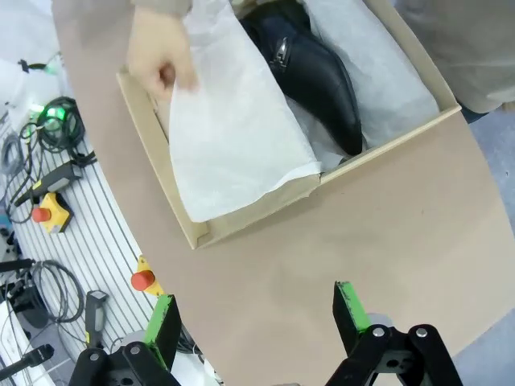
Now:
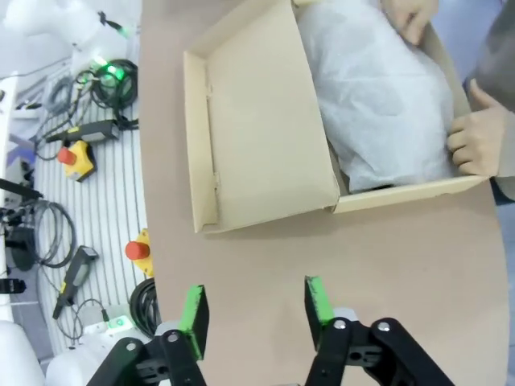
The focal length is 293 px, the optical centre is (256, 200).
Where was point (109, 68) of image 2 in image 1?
[49, 112]
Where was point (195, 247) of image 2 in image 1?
[197, 260]
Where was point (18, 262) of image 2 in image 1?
[35, 322]
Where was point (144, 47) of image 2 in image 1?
[75, 81]
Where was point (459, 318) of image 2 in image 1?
[466, 245]
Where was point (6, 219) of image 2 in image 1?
[8, 295]
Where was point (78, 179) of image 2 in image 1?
[60, 230]
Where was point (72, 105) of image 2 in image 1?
[26, 161]
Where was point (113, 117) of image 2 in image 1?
[70, 157]
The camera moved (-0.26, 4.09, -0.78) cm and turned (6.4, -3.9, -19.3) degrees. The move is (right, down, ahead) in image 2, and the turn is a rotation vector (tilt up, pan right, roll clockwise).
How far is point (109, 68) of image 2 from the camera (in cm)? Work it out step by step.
Match in image 1: (49, 112)
Lens distortion: too large to triangulate
Depth by eye: about 68.8 cm
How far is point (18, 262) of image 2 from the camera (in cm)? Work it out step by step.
Match in image 1: (35, 322)
Lens distortion: too large to triangulate
Depth by eye: about 151.5 cm
